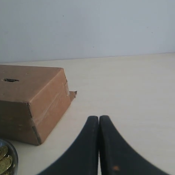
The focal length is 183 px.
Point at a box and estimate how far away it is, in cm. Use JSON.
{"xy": [22, 102], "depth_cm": 31.3}
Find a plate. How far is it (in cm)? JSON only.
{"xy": [11, 151], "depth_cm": 33.9}
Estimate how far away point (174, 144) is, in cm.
32.9
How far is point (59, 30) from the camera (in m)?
0.649
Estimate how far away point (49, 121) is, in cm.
37.8
